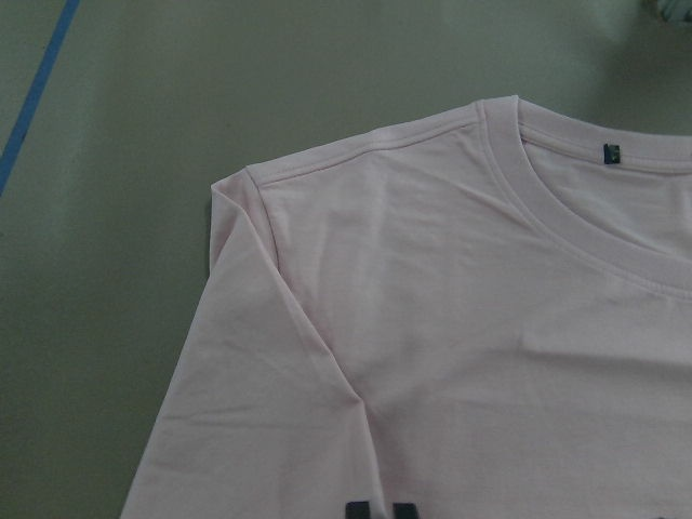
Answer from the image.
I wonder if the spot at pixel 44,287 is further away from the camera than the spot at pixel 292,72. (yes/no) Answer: No.
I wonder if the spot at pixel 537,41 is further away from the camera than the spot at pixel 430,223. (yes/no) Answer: Yes.
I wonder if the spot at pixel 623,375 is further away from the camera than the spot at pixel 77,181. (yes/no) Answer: No.
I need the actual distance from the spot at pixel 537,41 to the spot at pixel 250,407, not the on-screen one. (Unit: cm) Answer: 26.1
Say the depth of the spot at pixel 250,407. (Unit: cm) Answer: 22.1
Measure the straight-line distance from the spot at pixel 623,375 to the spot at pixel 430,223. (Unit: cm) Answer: 11.0
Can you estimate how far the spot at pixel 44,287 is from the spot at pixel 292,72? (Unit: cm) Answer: 17.7
